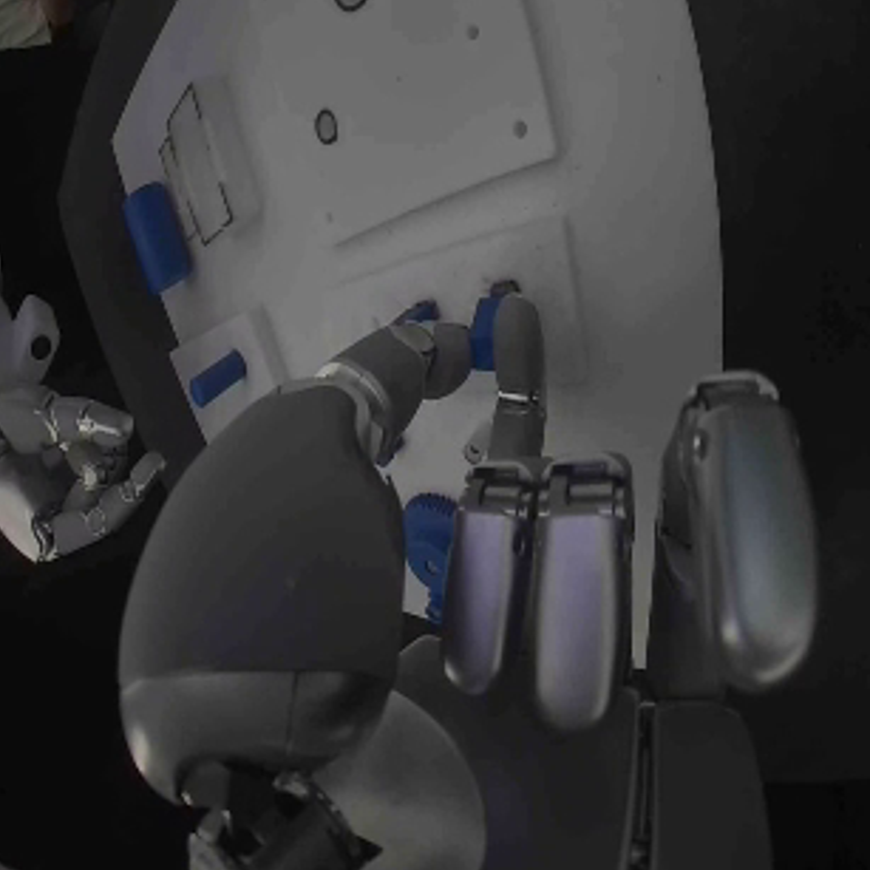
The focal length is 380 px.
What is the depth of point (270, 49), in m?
0.135
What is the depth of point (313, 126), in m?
0.144
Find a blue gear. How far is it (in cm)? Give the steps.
Location: (429, 520)
Opposite edges: (430, 494), (430, 622)
Apparent size = 622 − 494 = 128 px
True size ≈ 7.8 cm
Distance from the camera = focal length × true size ÷ apparent size = 380 × 7.8 ÷ 128 = 23.2 cm
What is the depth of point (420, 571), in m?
0.223
